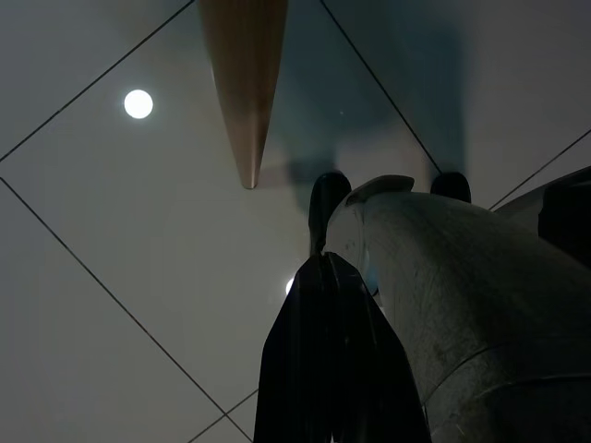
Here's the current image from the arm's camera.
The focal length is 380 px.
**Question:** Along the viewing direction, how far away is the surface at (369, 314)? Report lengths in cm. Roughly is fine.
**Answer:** Its depth is about 8cm.

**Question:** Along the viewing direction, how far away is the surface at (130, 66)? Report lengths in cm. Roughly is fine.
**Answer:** Its depth is about 57cm.

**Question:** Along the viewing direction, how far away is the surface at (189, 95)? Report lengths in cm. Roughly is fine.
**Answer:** Its depth is about 58cm.

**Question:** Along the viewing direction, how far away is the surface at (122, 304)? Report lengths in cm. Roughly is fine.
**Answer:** Its depth is about 65cm.

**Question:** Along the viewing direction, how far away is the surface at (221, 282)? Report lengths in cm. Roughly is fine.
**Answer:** Its depth is about 65cm.

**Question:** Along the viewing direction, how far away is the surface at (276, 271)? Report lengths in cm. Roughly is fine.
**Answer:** Its depth is about 65cm.

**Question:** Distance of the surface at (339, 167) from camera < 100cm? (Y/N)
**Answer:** Y.

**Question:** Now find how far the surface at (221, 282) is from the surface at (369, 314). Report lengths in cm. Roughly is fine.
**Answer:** About 59cm apart.

